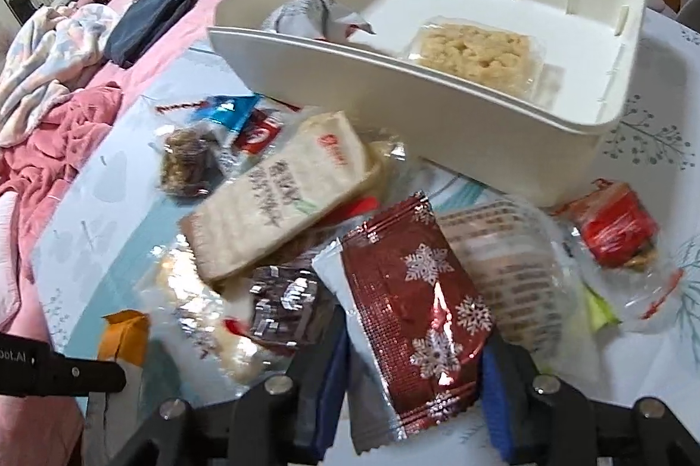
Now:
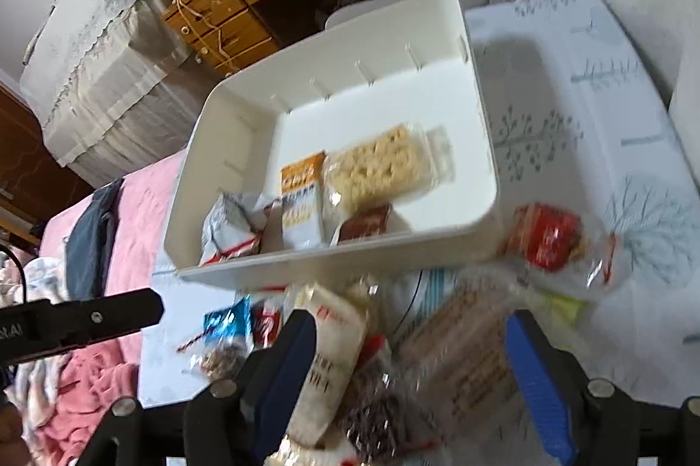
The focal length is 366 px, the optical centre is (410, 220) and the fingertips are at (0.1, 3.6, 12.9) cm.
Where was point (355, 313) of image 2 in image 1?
[362, 160]
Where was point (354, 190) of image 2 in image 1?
[440, 57]
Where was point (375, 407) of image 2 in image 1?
[307, 276]
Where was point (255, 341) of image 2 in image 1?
[235, 143]
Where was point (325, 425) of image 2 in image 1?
[239, 264]
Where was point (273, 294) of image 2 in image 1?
[287, 111]
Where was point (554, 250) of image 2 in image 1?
[618, 242]
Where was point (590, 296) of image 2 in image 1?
[623, 318]
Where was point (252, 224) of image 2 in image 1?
[326, 33]
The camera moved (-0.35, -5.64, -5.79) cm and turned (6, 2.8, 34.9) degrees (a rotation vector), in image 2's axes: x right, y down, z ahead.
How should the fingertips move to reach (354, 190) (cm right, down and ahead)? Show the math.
Same point in image 1: (440, 57)
Lens distortion: too large to triangulate
Depth ≈ 31.6 cm
Right of the camera = (x - centre x) × depth / focal length = (354 - 410) × 31.6 / 366 = -4.8 cm
Down from the camera = (y - centre y) × depth / focal length = (190 - 220) × 31.6 / 366 = -2.6 cm
Offset = (right, down, depth) - fingertips = (-4.8, -2.6, 31.6) - (0.1, 3.6, 12.9) = (-4.9, -6.2, 18.7) cm
Between the fingers? no
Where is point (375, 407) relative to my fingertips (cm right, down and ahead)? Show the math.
Same point in image 1: (307, 276)
Lens distortion: too large to triangulate
Depth ≈ 22.2 cm
Right of the camera ≈ -2.3 cm
Down from the camera ≈ 12.6 cm
Offset = (right, down, depth) - fingertips = (-2.3, 12.6, 22.2) - (0.1, 3.6, 12.9) = (-2.4, 9.0, 9.3) cm
Between the fingers? no
